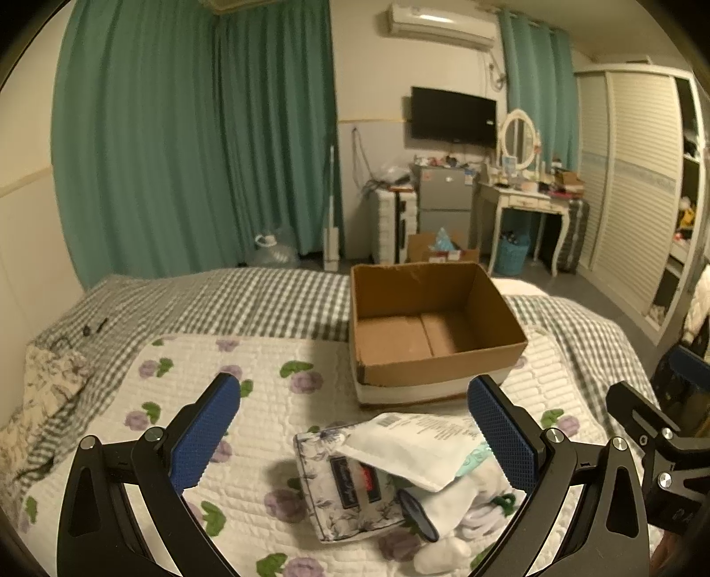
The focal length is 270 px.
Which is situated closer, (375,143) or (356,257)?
(375,143)

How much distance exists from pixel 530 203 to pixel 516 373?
182.9 centimetres

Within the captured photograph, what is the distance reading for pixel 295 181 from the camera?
2004 mm

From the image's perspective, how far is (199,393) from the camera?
337 millimetres

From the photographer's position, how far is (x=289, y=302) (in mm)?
512

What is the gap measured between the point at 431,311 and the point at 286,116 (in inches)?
77.94

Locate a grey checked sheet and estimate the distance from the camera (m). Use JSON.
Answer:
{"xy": [249, 297], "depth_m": 0.530}

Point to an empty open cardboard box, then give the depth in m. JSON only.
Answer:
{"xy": [426, 328], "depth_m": 0.450}

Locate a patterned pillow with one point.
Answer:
(49, 391)

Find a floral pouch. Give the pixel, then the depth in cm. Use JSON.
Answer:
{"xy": [344, 484], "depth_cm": 20.1}

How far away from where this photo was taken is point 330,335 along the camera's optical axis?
0.447 m

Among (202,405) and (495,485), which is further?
(495,485)

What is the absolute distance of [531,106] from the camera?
1.501m

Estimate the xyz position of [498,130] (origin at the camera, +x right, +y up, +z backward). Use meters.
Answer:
(1.181, 1.346, -1.661)

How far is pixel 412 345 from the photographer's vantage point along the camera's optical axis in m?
0.426

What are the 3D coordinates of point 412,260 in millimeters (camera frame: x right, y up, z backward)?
(391, 238, -1718)

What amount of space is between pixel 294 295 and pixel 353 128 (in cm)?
179.2

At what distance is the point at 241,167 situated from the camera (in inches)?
74.04

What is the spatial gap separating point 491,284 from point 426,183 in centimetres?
148.3

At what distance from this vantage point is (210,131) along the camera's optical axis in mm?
1522

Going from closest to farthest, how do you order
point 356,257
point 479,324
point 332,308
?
point 479,324
point 332,308
point 356,257

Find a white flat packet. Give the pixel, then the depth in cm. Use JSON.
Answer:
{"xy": [408, 444], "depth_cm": 19.6}
